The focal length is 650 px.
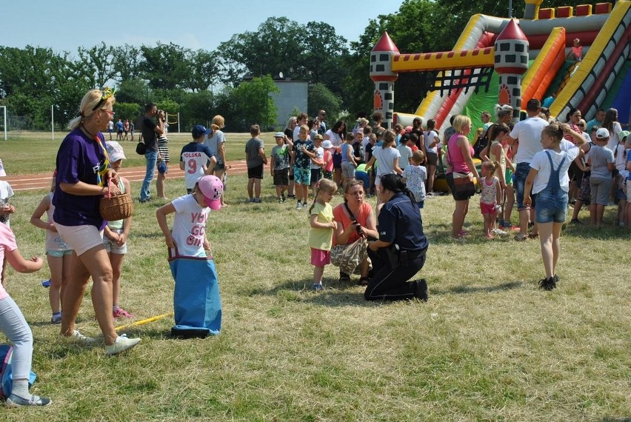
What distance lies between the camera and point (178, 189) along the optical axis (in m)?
15.4

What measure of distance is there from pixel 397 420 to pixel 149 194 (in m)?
10.3

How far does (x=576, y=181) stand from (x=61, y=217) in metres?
9.90

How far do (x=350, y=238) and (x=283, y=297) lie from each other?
113cm

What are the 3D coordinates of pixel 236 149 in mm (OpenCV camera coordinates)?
(-4215, -3305, 34781)

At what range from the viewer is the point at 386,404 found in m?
4.29

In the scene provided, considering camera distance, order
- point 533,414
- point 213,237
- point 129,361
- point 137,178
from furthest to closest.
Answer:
point 137,178, point 213,237, point 129,361, point 533,414

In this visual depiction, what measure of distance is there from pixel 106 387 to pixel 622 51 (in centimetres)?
1894

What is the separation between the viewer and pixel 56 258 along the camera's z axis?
5.78 metres

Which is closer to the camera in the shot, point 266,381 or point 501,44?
point 266,381

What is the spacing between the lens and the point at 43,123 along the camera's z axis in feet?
200

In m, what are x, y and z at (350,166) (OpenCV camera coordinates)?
(0.76, -0.97, 14.11)

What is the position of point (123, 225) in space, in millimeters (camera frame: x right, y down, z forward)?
(-1688, 127, 5715)

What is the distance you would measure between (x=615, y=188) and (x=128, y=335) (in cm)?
980

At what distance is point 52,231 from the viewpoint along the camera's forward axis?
18.5ft

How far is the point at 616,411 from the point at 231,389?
8.34ft

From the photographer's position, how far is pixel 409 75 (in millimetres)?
40781

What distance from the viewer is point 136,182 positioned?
17.6 m

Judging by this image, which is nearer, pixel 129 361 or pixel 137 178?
pixel 129 361

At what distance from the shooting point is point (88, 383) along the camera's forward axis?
458 cm

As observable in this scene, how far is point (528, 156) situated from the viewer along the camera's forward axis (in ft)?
30.3

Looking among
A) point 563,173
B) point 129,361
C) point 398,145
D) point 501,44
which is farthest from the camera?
point 501,44

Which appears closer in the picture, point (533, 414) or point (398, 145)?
point (533, 414)
